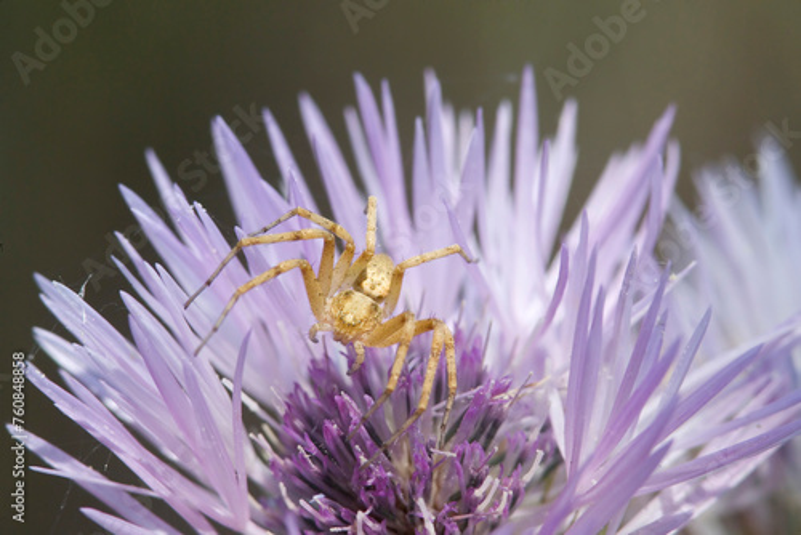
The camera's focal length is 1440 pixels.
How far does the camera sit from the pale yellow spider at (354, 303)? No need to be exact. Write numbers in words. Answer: Seven centimetres
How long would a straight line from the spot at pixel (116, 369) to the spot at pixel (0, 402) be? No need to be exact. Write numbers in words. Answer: Three centimetres
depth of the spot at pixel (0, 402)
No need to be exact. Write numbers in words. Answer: Eight centimetres
